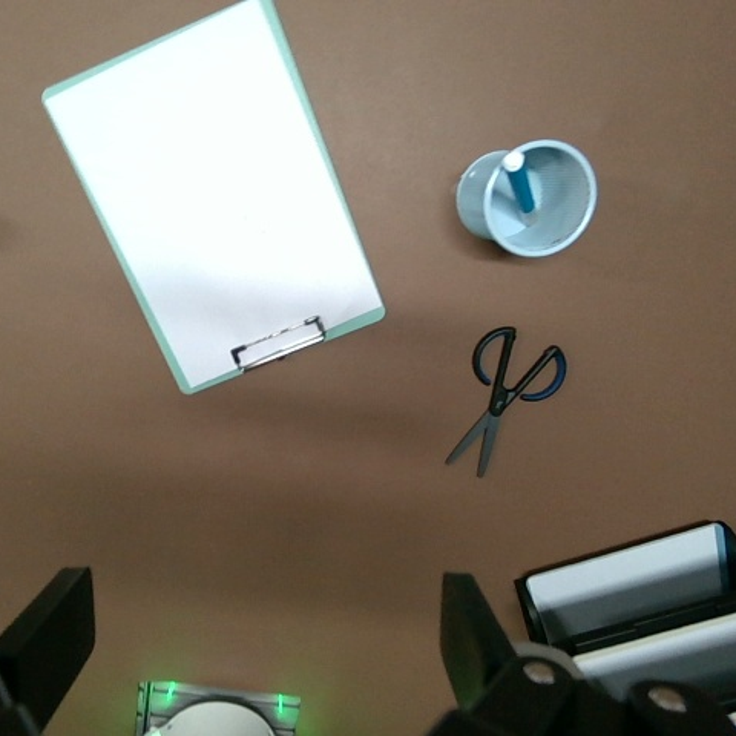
The gripper should point straight at the blue marker near column 514, row 164. How far must it move in each in-plane direction (metres)? Digits only. Use signs: + is right and up. [0.165, 0.180]
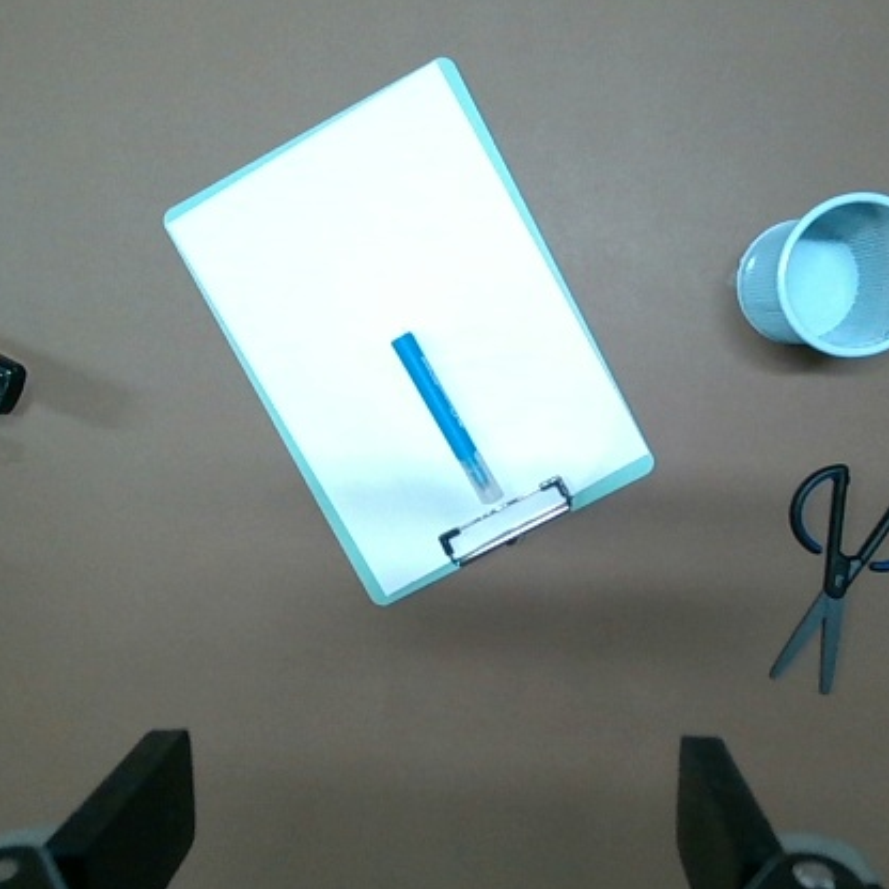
The gripper should point straight at the blue marker near column 439, row 404. How far must it move in each in-plane direction (metres)? Digits only. Positive means right and up. [-0.025, 0.049]
